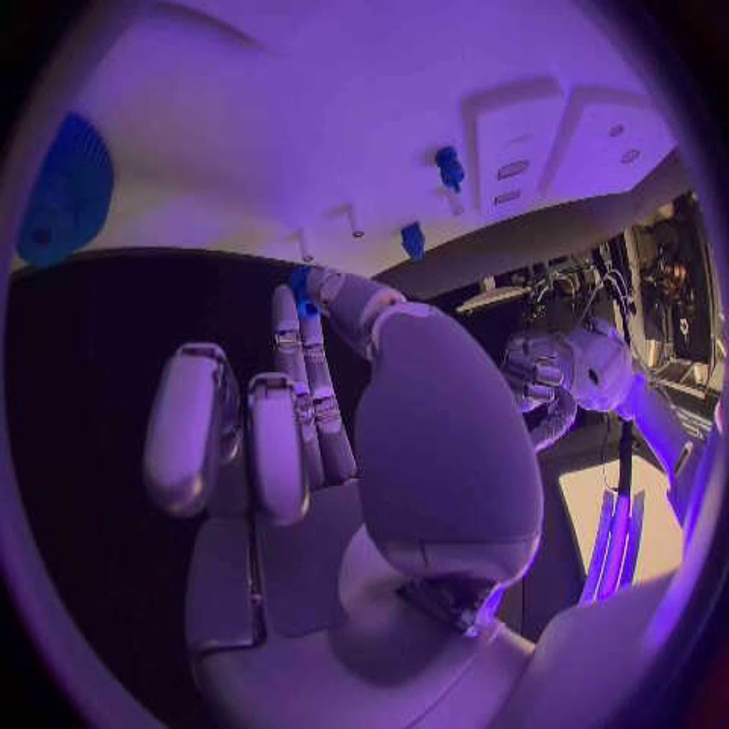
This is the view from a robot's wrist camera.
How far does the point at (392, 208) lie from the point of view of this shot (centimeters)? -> Its depth is about 13.8 cm.
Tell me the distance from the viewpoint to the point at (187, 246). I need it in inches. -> Depth: 3.7 in.
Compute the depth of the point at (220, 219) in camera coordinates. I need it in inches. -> 3.6 in, roughly.
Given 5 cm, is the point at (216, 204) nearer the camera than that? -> no
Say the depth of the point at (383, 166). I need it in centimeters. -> It's roughly 9.6 cm from the lens.
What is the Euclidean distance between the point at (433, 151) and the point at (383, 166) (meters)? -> I get 0.030 m.
